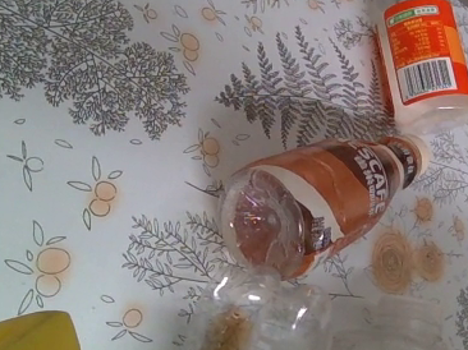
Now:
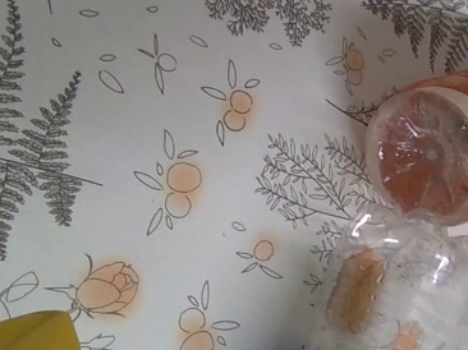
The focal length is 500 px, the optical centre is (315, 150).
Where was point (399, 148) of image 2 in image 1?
[246, 217]
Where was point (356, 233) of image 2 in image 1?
[216, 294]
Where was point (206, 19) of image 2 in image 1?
[70, 125]
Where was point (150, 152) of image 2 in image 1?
[20, 242]
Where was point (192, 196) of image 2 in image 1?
[61, 276]
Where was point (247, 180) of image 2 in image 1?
[114, 258]
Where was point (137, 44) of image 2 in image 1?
[6, 151]
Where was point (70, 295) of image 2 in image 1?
out of view
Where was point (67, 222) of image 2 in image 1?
out of view
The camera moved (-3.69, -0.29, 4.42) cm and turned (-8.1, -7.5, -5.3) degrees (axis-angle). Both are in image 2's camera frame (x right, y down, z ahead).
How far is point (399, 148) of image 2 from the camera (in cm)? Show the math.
In image 1: (246, 217)
Lens distortion: small
Corrected for the turn = (246, 217) rotated by (8.1, 7.5, 5.3) degrees = (310, 142)
Disparity in x = 310 - 399 = -89 px
Pixels from centre = 310 - 315 = -5 px
Depth = (focal length × move right - pixels from centre × move ahead) / disparity = (500 × (-3.69) - (-5) × 4.42) / (-89) = (-1845 - (-22.1)) / (-89) = -1822.9 / (-89) = 20.5 cm
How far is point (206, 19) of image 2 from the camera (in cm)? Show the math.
In image 1: (70, 125)
Lens distortion: small
Corrected for the turn = (70, 125) rotated by (8.1, 7.5, 5.3) degrees = (149, 37)
Disparity in x = 149 - 206 = -57 px
Pixels from centre = 149 - 315 = -166 px
Depth = (focal length × move right - pixels from centre × move ahead) / disparity = (500 × (-3.69) - (-166) × 4.42) / (-57) = (-1845 - (-733.72)) / (-57) = -1111.28 / (-57) = 19.5 cm
